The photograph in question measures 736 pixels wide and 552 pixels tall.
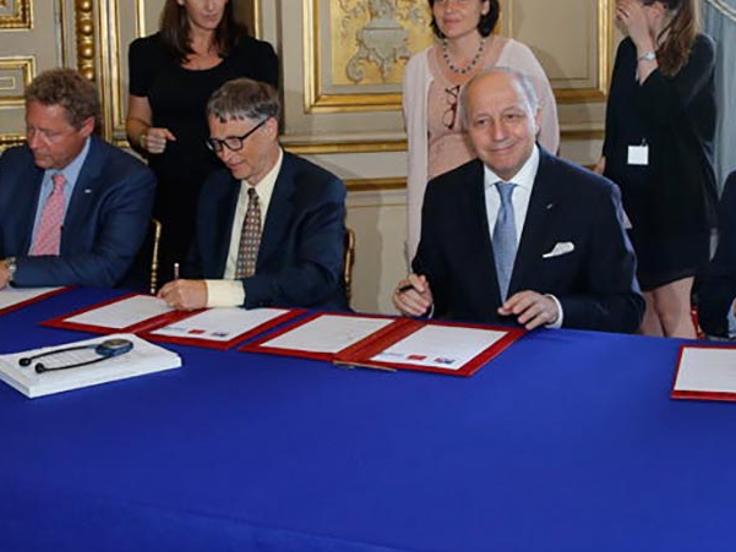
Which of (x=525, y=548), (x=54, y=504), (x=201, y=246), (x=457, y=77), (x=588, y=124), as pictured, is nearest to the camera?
(x=525, y=548)

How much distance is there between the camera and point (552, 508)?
65.8 inches

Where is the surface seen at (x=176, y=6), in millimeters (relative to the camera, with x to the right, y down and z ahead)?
(-628, -887, 4272)

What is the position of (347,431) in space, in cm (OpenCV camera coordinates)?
(-3, 25, 203)

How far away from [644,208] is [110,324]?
2068mm

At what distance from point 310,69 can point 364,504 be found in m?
3.39

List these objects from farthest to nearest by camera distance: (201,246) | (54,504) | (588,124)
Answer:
(588,124), (201,246), (54,504)

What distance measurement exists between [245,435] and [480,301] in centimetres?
99

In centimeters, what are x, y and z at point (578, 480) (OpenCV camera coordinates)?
(29, 28, 177)

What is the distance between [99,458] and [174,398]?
308 mm

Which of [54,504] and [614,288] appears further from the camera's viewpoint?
[614,288]

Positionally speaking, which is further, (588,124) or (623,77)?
(588,124)

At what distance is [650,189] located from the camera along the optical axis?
4.19 metres

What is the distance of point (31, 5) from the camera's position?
5.04 m

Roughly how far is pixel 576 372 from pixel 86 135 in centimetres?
175

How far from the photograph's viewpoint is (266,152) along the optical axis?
3282 millimetres

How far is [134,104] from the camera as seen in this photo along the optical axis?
4390 mm

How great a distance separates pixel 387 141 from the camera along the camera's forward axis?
16.4 feet

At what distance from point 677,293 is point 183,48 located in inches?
73.1

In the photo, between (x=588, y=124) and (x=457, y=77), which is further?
(x=588, y=124)

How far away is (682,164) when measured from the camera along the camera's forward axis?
4.16 meters

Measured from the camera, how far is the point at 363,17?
16.2 feet

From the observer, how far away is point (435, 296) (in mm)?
3019
